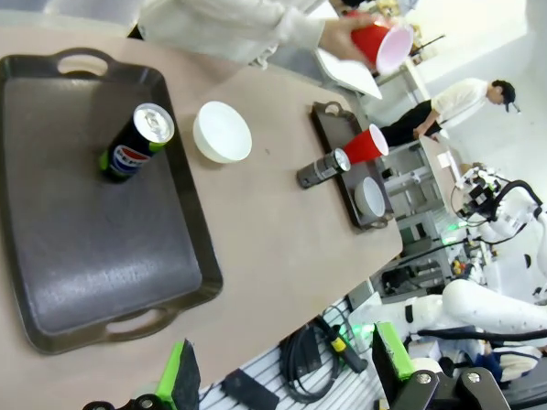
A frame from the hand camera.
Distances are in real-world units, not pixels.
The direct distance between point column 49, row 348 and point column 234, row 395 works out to 42.7 cm.
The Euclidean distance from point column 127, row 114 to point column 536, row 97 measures 450.1 cm.
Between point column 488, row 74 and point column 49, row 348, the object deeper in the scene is point column 488, row 74.
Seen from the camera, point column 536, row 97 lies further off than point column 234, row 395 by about 244.7 cm.
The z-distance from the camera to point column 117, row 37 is 51.5 cm.
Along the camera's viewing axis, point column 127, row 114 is 48.1 cm out.
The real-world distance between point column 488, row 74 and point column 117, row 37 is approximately 420.8 cm.
